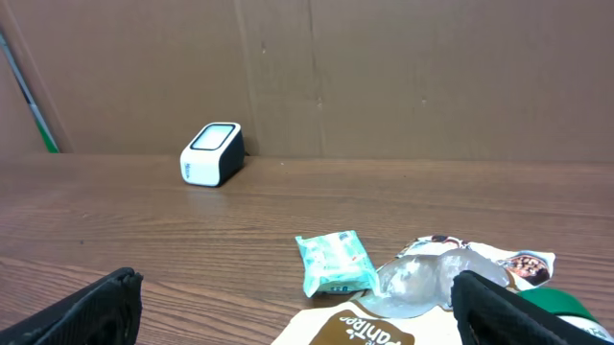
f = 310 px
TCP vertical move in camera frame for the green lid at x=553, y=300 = down
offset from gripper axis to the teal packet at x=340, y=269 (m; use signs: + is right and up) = [0.034, -0.142]
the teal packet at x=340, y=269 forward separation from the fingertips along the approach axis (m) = 0.164
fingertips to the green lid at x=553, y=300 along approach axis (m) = 0.091
